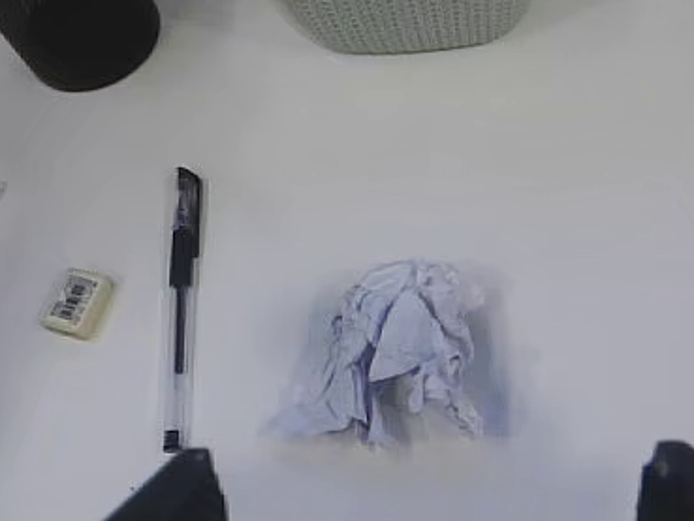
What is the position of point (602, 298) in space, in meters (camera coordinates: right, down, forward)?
(0.118, 0.017, 0.419)

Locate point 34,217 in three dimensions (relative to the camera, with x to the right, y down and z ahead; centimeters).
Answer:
(-16.4, -2.3, 50.9)

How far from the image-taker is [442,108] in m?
0.48

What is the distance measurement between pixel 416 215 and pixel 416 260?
0.149 feet

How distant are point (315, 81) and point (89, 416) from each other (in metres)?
0.21

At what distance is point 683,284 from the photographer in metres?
0.41

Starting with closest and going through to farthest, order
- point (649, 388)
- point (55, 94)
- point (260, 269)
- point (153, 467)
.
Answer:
1. point (649, 388)
2. point (153, 467)
3. point (260, 269)
4. point (55, 94)

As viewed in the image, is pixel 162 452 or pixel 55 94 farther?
pixel 55 94

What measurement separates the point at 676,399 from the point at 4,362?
321mm

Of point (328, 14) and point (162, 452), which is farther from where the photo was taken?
point (328, 14)

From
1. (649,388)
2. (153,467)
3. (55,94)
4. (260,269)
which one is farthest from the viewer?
(55,94)

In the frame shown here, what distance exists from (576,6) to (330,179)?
16.4cm

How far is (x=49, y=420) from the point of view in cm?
45.4

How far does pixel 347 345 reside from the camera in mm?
407

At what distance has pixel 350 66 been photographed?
509 millimetres

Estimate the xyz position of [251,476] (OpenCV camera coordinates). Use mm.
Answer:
(-43, 97, 420)

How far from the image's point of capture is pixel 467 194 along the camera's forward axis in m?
0.46

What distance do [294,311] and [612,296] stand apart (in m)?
0.15

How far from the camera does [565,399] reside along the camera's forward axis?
1.321 ft

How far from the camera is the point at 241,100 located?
0.51 m

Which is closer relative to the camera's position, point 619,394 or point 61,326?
point 619,394

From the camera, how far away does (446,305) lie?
0.40 meters

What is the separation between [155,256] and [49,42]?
0.13 meters
